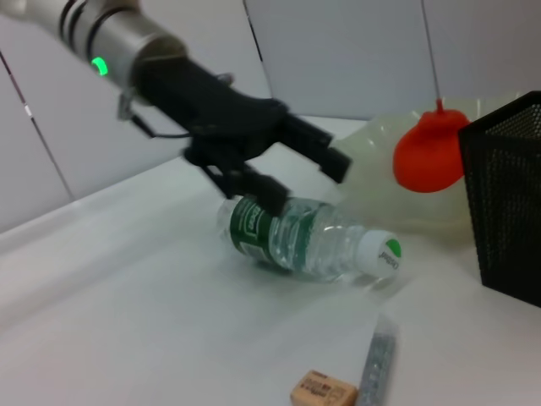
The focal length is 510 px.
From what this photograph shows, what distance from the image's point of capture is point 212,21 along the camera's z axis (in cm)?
88.5

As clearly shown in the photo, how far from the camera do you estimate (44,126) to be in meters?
0.805

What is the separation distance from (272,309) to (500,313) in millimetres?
159

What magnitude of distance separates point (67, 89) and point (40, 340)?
47.9 cm

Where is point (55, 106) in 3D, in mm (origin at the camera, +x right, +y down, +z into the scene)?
(-344, -153, 805)

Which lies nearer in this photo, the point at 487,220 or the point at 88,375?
the point at 487,220

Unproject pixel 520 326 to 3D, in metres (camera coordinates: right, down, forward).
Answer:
(0.142, 0.071, 0.301)

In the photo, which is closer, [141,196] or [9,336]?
[9,336]

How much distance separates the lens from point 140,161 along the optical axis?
888mm

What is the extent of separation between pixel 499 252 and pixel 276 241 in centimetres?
15.7

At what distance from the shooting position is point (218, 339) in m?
0.376

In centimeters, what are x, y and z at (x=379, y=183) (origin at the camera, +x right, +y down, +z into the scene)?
(10.3, -2.0, 50.8)

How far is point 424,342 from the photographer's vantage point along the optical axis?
0.311 meters

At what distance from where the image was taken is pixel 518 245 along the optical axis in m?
0.303

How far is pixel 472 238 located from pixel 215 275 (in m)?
0.222

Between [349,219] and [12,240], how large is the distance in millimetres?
562

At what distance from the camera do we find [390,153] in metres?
0.531

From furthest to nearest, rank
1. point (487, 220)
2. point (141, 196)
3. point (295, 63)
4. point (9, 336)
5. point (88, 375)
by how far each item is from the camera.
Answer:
point (295, 63) > point (141, 196) > point (9, 336) > point (88, 375) > point (487, 220)

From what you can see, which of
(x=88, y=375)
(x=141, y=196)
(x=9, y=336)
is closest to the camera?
(x=88, y=375)

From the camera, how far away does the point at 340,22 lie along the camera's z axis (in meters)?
0.720

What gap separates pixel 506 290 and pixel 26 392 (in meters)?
0.349

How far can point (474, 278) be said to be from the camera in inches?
13.96

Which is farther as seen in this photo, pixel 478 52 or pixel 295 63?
pixel 295 63
